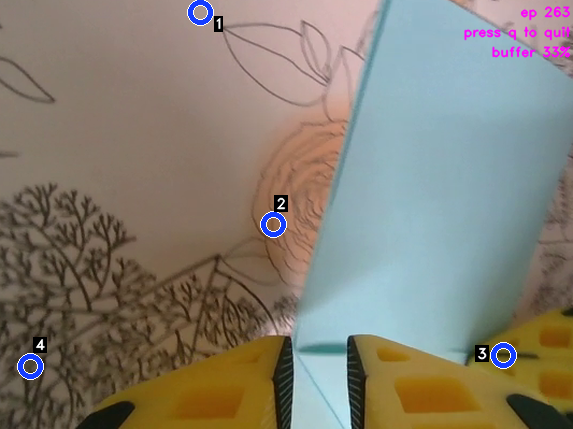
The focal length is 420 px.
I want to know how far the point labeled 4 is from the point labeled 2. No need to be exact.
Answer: 0.05 m.
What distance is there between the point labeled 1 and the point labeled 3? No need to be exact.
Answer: 0.14 m.
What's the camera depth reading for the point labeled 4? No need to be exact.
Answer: 0.08 m.
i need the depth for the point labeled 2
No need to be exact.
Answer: 0.10 m.
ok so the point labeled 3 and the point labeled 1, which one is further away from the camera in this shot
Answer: The point labeled 3.
